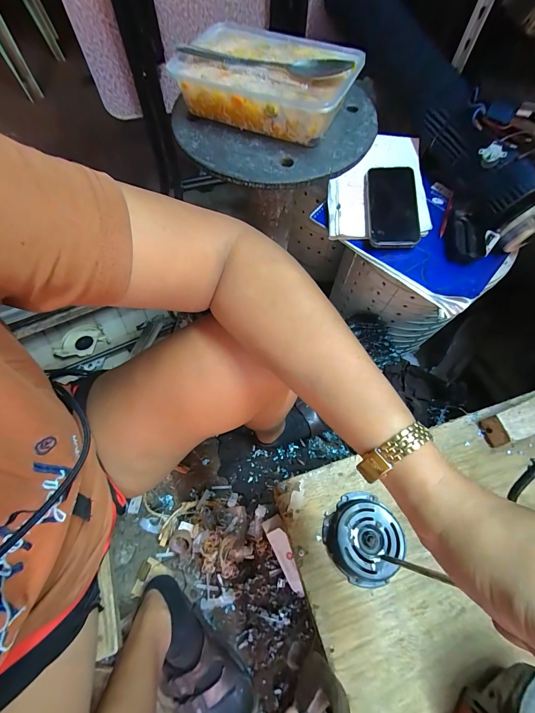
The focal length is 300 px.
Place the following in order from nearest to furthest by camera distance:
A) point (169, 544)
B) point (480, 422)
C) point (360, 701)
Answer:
point (360, 701)
point (480, 422)
point (169, 544)

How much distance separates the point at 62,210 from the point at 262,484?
63.1 cm

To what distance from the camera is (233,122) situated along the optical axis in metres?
0.296

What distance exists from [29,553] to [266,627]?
524 millimetres

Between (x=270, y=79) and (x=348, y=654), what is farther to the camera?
(x=348, y=654)

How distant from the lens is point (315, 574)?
34.3 cm

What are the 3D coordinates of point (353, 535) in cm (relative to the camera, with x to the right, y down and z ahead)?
(9.8, 20.3, 33.8)

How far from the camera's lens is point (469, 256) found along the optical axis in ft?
1.527

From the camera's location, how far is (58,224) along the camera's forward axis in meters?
0.162

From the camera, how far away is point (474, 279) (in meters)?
0.466

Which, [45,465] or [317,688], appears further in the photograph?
[317,688]

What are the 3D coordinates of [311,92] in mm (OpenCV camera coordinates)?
(38, -231, 262)

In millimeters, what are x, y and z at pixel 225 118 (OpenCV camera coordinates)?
(-41, -235, 295)

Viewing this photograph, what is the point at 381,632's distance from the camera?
1.053ft

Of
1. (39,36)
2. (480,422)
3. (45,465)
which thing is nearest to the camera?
(45,465)

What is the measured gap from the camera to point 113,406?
336mm

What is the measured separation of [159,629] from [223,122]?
0.696 meters

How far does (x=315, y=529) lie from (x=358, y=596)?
3.12 inches

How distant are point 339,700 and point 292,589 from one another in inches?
13.94

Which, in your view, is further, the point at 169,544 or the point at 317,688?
the point at 169,544

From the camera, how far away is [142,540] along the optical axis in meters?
0.635

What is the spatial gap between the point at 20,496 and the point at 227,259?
22.0 cm

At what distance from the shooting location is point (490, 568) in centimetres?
13.1
